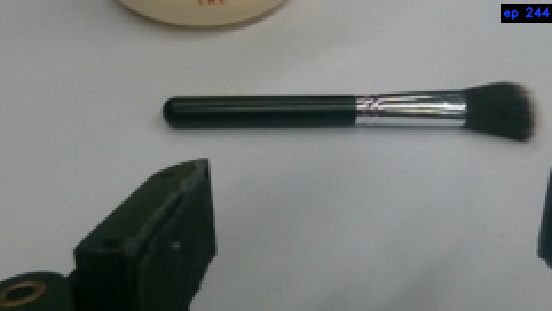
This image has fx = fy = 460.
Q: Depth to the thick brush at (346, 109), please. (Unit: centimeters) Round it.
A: 18 cm
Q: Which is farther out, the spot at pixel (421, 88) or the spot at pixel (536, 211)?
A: The spot at pixel (421, 88)
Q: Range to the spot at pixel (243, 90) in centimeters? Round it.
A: 20 cm
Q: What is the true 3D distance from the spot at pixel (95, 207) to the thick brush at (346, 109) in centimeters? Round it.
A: 10 cm
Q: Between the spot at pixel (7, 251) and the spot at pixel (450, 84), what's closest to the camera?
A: The spot at pixel (7, 251)
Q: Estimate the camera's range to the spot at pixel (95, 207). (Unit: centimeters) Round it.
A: 17 cm
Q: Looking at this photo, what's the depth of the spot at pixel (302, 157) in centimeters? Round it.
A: 18 cm
